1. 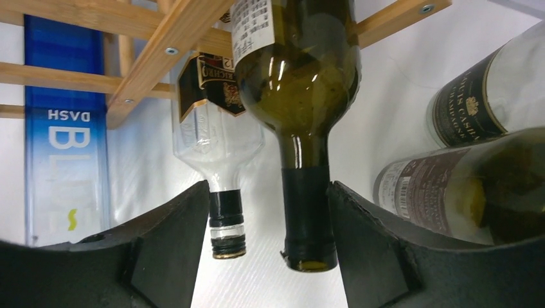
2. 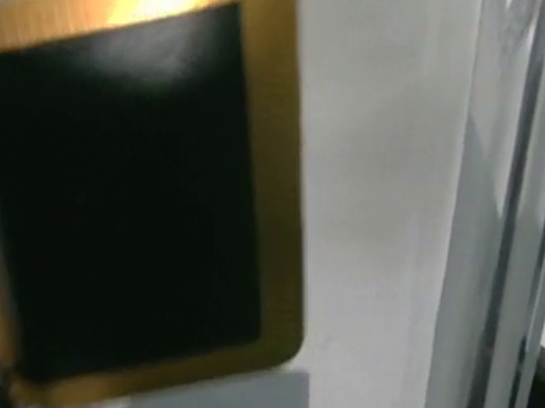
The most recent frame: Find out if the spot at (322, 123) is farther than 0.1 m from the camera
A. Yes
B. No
A
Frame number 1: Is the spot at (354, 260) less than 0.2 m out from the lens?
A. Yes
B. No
A
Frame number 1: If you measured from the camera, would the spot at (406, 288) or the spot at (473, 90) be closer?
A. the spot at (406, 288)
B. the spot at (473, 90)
A
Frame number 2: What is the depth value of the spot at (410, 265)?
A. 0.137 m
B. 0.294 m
B
